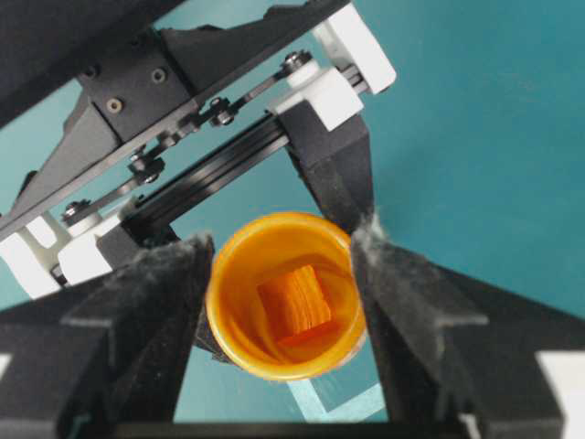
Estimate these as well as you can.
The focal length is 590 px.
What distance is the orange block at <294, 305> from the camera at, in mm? The orange block at <294, 305> sits about 183 millimetres away.
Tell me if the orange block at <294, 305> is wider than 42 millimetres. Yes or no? No
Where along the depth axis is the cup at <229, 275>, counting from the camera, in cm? The cup at <229, 275> sits about 17.3 centimetres away.
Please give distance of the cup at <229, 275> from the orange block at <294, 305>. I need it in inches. approx 0.9 inches
